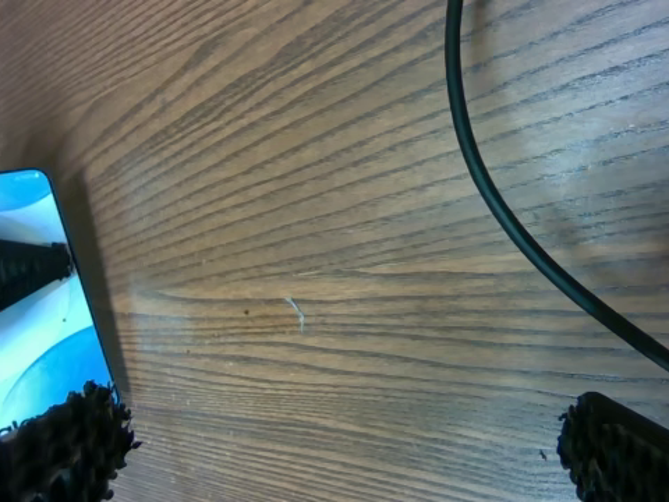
**Taking depth into account, what's the distance between the point at 101,396 and the point at 177,240?**
6.8 in

**what is distance of the point at 499,255 to the camera**
6.2 in

**How far from the camera would you say the point at 514,77 is?**
5.8 in

**Is the gap between the camera and the point at 293,89 smaller than 3 in? True or false?**
false

